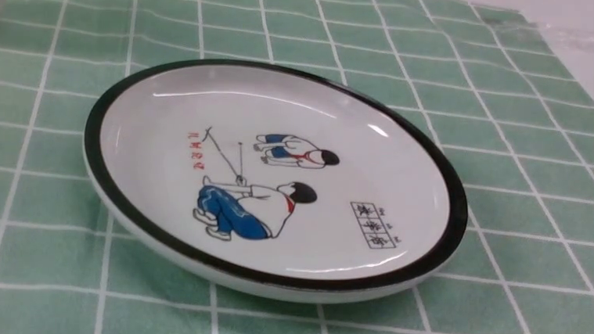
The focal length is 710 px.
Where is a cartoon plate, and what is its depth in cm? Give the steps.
Pixel: (264, 175)
Opposite edges: (85, 131), (463, 232)
Span in the image = √((463 - 85)² + (232 - 131)²) = 391 px
Real span ≈ 18.8 cm
Distance = focal length · real span / span in the image = 710 · 18.8 / 391 = 34.1 cm
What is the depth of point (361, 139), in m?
0.404
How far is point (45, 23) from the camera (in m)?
0.468
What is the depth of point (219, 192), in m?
0.358
